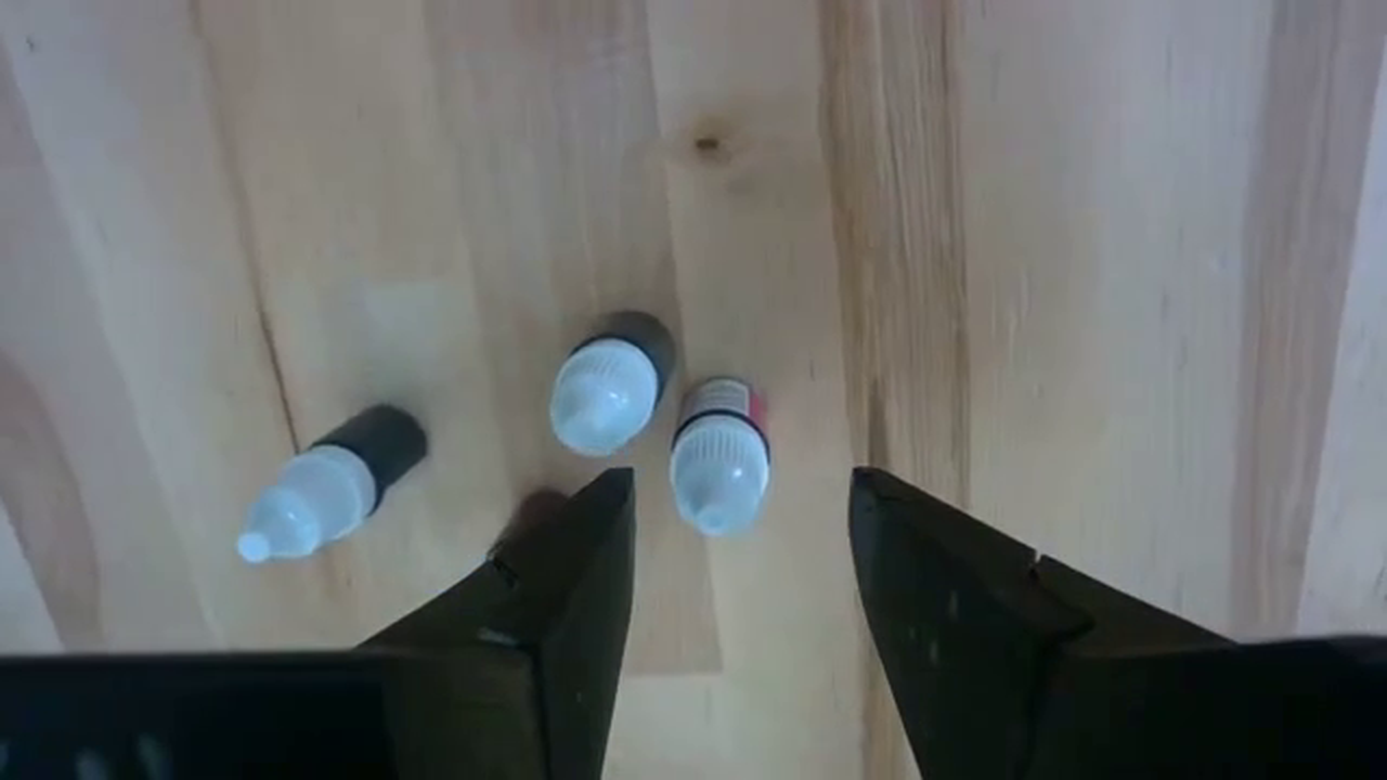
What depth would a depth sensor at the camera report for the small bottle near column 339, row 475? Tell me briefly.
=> Looking through the camera, the small bottle near column 339, row 475 is about 13.3 cm away.
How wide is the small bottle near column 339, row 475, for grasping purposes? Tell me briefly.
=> Edge to edge, the small bottle near column 339, row 475 spans 1.7 cm.
